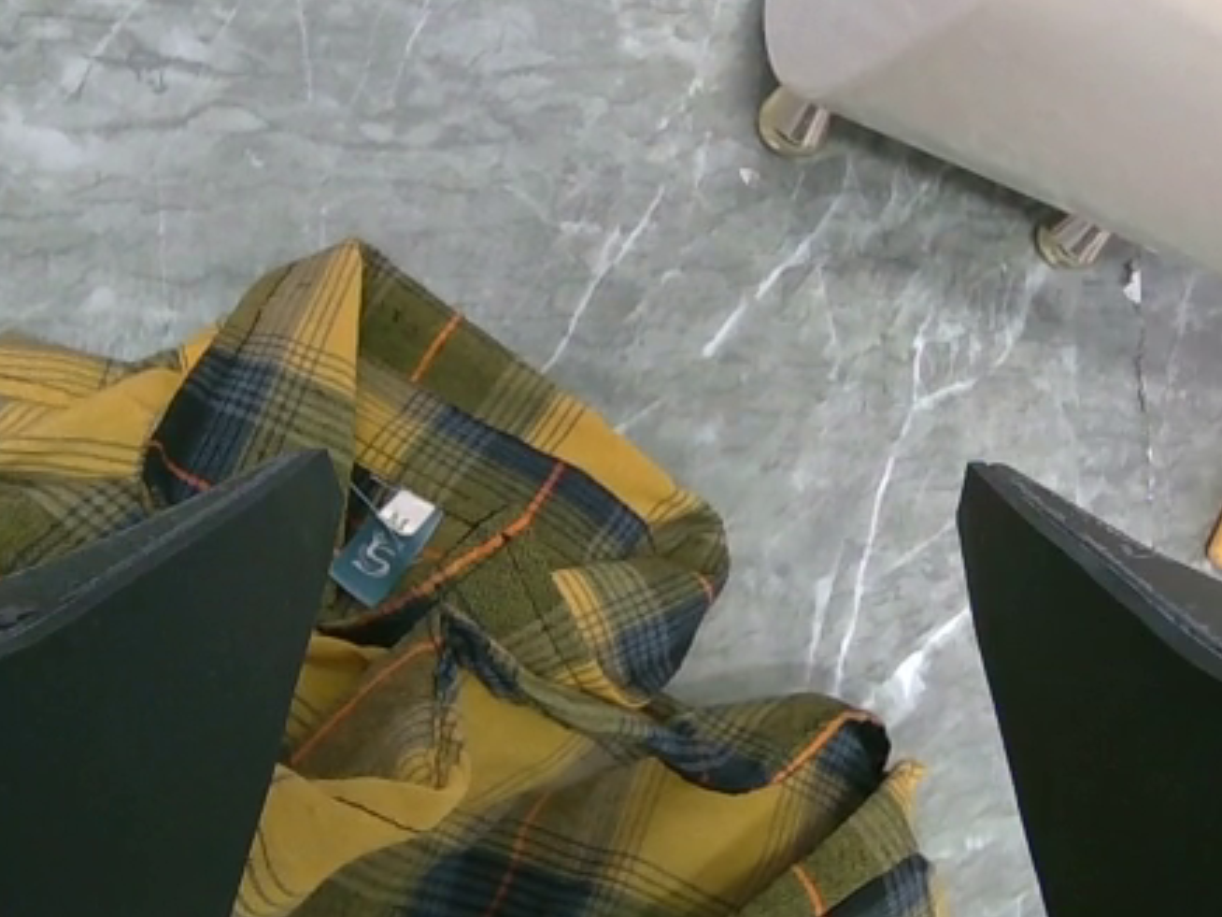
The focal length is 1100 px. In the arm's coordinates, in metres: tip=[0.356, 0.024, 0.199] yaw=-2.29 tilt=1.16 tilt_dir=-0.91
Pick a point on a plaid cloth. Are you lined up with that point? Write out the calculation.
Plaid cloth: pixel (503, 828)
Going straight down, the gripper lands at: (470, 534)
Gap right in the image: about 0.027 m
Gap up in the image: about -0.072 m
Image right, in the arm's axes = (cos(yaw), sin(yaw)) = (cos(-2.29), sin(-2.29)) = (-0.659, -0.752)
Image up, in the arm's axes = (-sin(yaw), cos(yaw)) = (0.752, -0.659)
Move = gap right * image right + gap up * image up = 0.027 * (-0.659, -0.752) + (-0.072) * (0.752, -0.659) = (-0.072, 0.027) m
Goal = tip + move = (0.356, 0.024) + (-0.072, 0.027) = (0.284, 0.051) m
Length of the move = sqrt((-0.072)^2 + 0.027^2) = 0.077 m
Lined up (within 0.02 m)? 0.077 >= 0.02, so no
